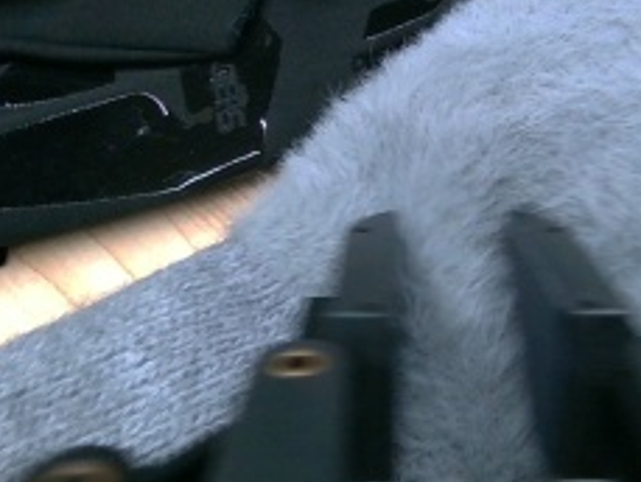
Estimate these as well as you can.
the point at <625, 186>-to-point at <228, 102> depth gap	6cm
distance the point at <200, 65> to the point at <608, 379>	12cm
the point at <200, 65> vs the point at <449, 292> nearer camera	the point at <449, 292>
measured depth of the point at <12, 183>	14cm
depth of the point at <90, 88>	16cm
